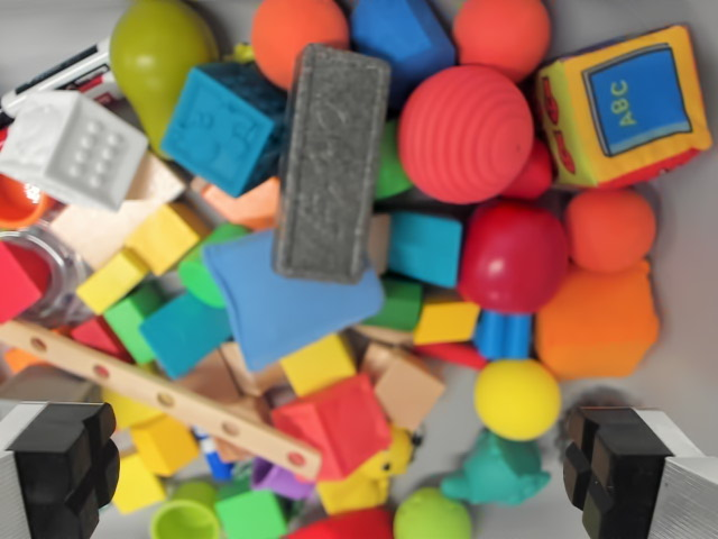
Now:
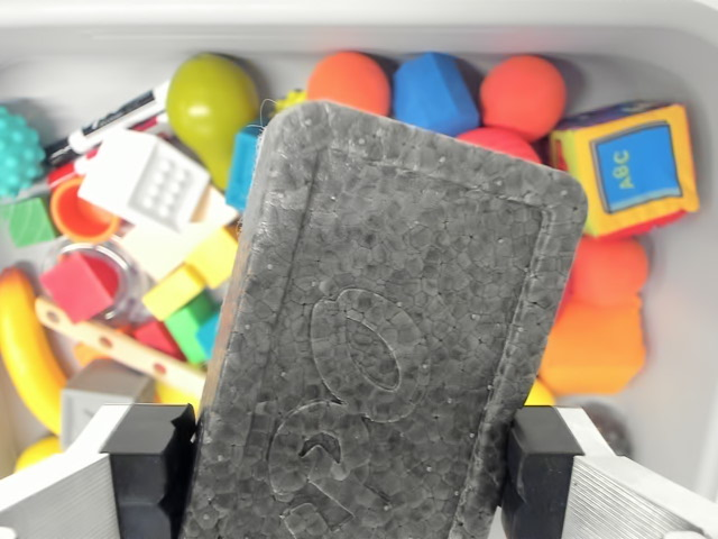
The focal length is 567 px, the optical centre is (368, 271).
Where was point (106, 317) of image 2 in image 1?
[39, 316]
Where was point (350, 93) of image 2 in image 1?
[301, 29]
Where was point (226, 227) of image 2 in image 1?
[169, 204]
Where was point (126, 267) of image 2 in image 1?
[60, 258]
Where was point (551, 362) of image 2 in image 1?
[551, 340]
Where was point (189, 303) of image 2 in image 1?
[131, 293]
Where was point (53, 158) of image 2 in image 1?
out of view
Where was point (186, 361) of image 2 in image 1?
[132, 361]
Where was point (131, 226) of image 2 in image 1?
[63, 207]
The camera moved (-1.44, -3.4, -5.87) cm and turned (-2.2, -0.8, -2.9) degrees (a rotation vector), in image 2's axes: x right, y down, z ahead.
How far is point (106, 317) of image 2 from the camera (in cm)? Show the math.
Same point in image 1: (39, 316)
Lens distortion: small
With the camera's turn undone = (39, 316) rotated by (2.2, 0.8, 2.9) degrees = (49, 278)
Shift in x = 49 - 106 = -57 px
Pixels from centre = 49 - 368 = -319 px
Depth = (focal length × move right - pixels from centre × move ahead) / shift = (567 × (-1.44) - (-319) × (-5.87)) / (-57) = (-816.48 - 1872.53) / (-57) = -2689.01 / (-57) = 47.2 cm
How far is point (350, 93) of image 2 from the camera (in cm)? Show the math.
Same point in image 1: (301, 29)
Lens distortion: small
With the camera's turn undone = (301, 29) rotated by (2.2, 0.8, 2.9) degrees = (321, 0)
Shift in y = 0 - 93 = -93 px
Pixels from centre = 0 - 271 = -271 px
Depth = (focal length × move down - pixels from centre × move ahead) / shift = (567 × (-3.4) - (-271) × (-5.87)) / (-93) = (-1927.8 - 1590.77) / (-93) = -3518.57 / (-93) = 37.8 cm
